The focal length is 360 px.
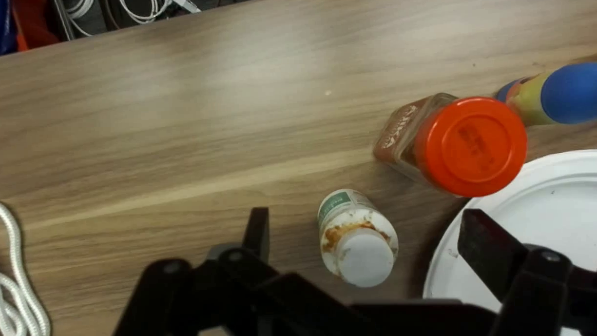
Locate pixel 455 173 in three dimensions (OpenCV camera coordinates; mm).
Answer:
(67, 2, 152)

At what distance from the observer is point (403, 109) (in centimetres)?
22.7

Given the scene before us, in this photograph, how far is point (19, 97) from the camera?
266mm

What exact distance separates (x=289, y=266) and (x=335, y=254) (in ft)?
0.33

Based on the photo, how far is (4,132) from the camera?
0.880 ft

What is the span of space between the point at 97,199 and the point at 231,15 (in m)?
0.17

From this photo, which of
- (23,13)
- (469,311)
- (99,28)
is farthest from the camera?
(99,28)

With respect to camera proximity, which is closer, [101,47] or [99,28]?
[101,47]

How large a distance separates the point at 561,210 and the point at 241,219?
23.2 cm

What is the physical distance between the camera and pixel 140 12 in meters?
1.30

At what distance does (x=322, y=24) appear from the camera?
0.25 m

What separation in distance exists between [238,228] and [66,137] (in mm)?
145

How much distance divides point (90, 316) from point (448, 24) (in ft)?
1.13

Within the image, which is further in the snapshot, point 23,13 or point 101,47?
point 23,13

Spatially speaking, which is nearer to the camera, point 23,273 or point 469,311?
point 469,311

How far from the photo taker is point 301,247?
0.27 m

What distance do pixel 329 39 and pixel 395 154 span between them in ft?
0.36

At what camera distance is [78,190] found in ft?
0.88

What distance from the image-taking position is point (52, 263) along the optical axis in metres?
0.28

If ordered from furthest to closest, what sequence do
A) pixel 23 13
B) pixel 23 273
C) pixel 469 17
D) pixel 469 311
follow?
pixel 23 13
pixel 23 273
pixel 469 17
pixel 469 311

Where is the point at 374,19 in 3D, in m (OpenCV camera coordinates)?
(0.053, -0.105, 0.253)

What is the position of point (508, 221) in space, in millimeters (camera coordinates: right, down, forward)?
(151, 39, 258)

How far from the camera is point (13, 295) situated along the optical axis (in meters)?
0.27
